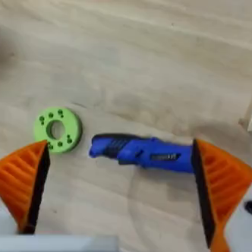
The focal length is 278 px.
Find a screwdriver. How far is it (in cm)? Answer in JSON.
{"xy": [145, 152], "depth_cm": 46.4}
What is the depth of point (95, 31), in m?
0.534
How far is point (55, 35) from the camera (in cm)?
54.9
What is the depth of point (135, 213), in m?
0.503
